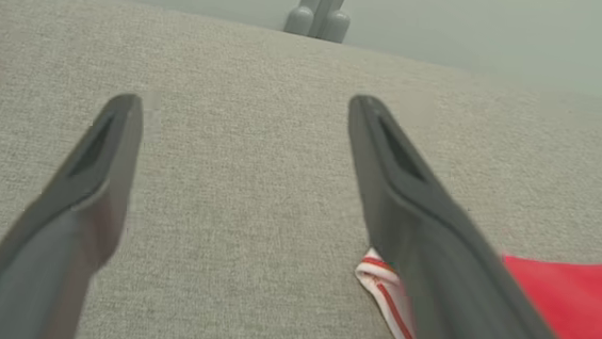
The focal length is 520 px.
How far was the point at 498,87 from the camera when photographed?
0.50 m

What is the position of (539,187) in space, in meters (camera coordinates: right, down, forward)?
(0.168, 0.010, 0.398)

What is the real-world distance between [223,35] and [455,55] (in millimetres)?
584

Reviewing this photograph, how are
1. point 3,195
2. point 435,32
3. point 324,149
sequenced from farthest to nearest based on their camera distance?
point 435,32, point 324,149, point 3,195

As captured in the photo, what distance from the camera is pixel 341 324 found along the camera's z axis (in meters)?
0.25

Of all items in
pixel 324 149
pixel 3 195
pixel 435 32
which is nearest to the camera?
pixel 3 195

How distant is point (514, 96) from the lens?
494 mm

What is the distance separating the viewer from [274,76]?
1.198ft

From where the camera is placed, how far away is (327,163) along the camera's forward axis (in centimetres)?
32.1

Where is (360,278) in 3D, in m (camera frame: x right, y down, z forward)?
(0.028, 0.052, 0.269)

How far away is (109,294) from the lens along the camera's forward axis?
218 mm

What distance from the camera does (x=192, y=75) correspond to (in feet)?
1.10

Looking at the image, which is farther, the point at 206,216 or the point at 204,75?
the point at 204,75

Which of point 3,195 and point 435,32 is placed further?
point 435,32

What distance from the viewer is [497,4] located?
808 millimetres

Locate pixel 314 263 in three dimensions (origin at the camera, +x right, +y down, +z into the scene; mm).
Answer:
(6, 45, 268)

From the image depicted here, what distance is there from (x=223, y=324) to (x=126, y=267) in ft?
0.16

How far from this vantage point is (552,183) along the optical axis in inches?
16.03

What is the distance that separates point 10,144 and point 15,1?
144mm

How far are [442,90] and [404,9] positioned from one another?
0.37 metres

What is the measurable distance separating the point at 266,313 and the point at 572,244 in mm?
222

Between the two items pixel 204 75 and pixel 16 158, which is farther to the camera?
pixel 204 75

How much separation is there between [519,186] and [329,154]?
0.15m
